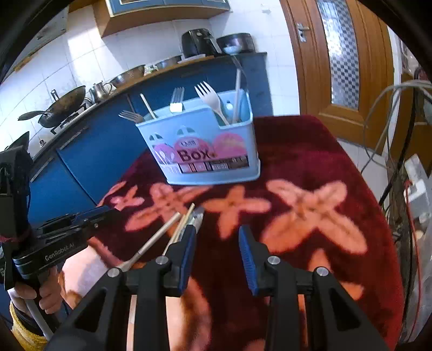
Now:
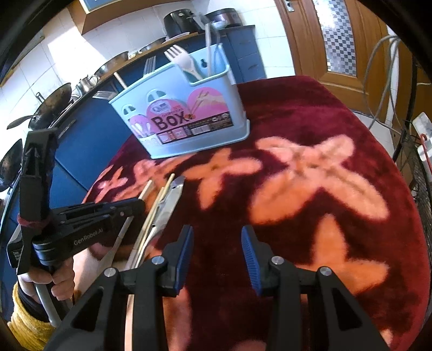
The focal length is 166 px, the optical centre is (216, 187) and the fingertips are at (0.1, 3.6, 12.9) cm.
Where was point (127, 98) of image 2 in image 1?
[156, 127]
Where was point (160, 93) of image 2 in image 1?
[190, 130]
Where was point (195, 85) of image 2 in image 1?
[223, 130]
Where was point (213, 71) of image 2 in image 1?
[238, 116]
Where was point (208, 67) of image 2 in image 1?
[233, 111]
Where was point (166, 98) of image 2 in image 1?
[196, 137]
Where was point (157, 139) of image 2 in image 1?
[178, 168]
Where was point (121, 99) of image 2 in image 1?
[150, 126]
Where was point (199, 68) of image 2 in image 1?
[224, 109]
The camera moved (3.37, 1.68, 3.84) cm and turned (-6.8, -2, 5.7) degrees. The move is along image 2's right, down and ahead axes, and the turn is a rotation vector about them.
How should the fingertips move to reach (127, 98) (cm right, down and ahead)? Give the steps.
Same point in image 1: (156, 127)
Lens distortion: too large to triangulate
Depth by eye ~ 19.2 cm
Right of the camera ~ -13.2 cm
Down from the camera ~ -13.1 cm
Offset = (right, down, depth) - fingertips = (-13.2, -13.1, 19.2) - (0.1, 3.6, 12.9) = (-13.3, -16.7, 6.3) cm
Between the fingers? no
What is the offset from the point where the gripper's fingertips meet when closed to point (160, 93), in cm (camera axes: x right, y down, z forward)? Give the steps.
Same point in image 1: (190, 130)
Lens distortion: too large to triangulate
Depth by eye ~ 18.3 cm
Right of the camera ~ -7.3 cm
Down from the camera ~ -12.3 cm
Offset = (right, down, depth) - fingertips = (-7.3, -12.3, 18.3) - (0.1, 3.6, 12.9) = (-7.4, -15.9, 5.4) cm
Between the fingers? no
